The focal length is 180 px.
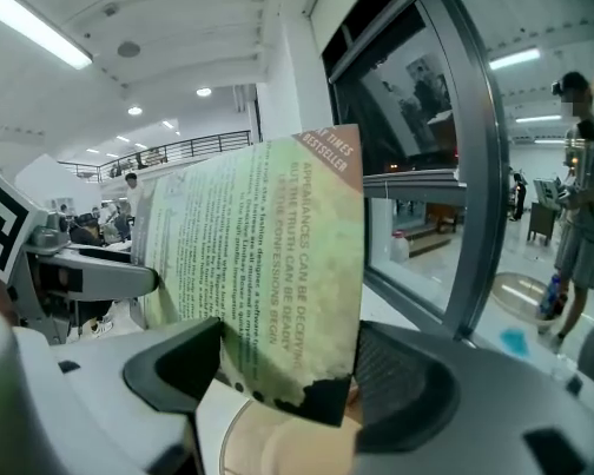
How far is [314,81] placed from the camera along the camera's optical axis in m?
1.003

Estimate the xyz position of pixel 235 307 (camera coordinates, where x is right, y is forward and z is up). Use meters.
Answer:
(-0.032, 0.086, -0.037)

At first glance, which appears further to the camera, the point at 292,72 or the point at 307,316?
the point at 292,72

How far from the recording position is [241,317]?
0.273 ft

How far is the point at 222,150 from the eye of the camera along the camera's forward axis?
650.0 cm

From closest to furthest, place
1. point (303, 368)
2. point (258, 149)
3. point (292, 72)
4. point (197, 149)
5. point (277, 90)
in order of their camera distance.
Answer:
point (303, 368)
point (258, 149)
point (292, 72)
point (277, 90)
point (197, 149)

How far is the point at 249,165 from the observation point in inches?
3.66

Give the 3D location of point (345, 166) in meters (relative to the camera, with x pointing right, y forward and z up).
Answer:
(0.022, 0.076, 0.032)

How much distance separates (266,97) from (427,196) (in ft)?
7.940

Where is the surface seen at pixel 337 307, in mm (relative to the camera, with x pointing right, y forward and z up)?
(17, 69, -28)

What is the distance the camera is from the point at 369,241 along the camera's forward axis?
1373mm

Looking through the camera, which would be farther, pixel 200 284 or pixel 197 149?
pixel 197 149

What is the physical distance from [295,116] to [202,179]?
1.321 m

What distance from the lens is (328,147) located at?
0.079m

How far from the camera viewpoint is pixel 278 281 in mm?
79

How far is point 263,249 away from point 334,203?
0.128 ft

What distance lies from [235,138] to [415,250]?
7.341 metres

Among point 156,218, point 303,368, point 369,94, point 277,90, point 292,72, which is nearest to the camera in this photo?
point 303,368

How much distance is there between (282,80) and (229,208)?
5.697 feet

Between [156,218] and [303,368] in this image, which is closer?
[303,368]

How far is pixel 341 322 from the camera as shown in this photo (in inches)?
2.68

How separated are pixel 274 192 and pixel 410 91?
906mm

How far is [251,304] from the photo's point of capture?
0.082 m
